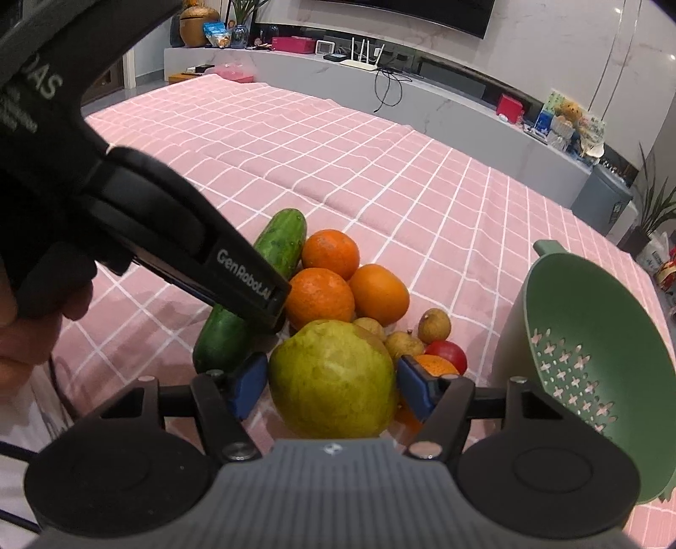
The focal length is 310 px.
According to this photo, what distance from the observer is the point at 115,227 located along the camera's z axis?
6.4 cm

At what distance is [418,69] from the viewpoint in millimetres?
1537

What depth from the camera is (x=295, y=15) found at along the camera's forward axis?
1.539m

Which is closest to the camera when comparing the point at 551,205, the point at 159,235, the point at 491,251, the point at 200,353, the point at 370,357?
the point at 159,235

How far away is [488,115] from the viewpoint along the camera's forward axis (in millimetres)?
1310

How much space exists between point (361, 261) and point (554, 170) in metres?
1.629

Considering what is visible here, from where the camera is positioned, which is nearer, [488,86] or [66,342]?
[66,342]

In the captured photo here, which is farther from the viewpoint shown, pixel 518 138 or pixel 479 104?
pixel 479 104

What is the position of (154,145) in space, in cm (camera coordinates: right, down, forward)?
(-25.2, -19.7, 36.2)

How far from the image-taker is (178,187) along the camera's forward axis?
0.068 meters

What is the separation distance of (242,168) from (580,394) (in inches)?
16.94

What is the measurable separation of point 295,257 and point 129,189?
0.163 m

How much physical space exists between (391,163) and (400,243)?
0.577 ft

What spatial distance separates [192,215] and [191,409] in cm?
5.6

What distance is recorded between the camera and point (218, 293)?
0.302ft

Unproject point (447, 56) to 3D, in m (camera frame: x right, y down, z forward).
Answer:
(0.649, -1.313, 1.386)

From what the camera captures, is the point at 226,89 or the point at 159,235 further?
the point at 226,89

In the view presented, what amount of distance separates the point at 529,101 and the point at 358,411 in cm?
200.6

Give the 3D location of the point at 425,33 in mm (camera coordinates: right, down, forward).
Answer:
(523, -1444, 1330)

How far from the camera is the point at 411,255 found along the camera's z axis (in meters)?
0.288

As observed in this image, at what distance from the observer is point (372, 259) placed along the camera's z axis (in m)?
0.277

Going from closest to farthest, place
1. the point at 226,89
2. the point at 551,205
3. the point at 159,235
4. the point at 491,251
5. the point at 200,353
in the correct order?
the point at 159,235, the point at 200,353, the point at 491,251, the point at 551,205, the point at 226,89

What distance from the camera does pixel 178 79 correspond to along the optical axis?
1.735 m
